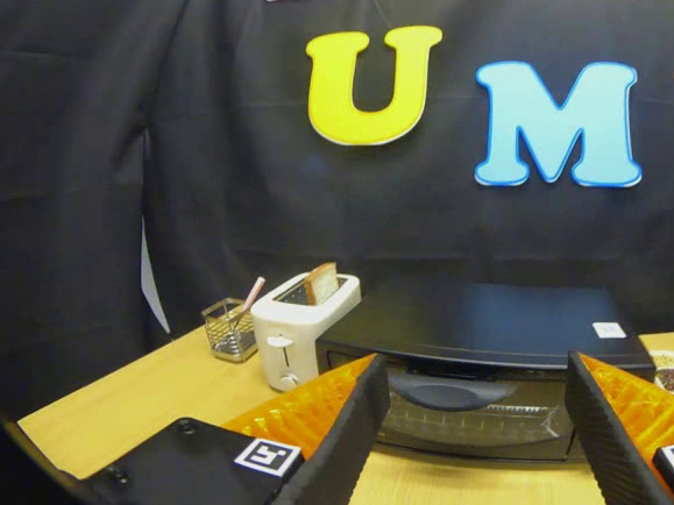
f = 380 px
Q1. Tell me the distance from the viewpoint to the small square white tag seen at x=267, y=457.
1. 8.0 centimeters
2. 13.2 centimeters
A1. 1

Q2. Tell me the distance from the viewpoint to point x=645, y=185.
1. 10.9 centimeters
2. 19.1 centimeters
3. 58.9 centimeters
4. 33.5 centimeters
A2. 3

Q3. Tell me the distance from the viewpoint to point x=290, y=335.
1. 27.0 centimeters
2. 52.7 centimeters
3. 201.1 centimeters
4. 102.9 centimeters
A3. 2

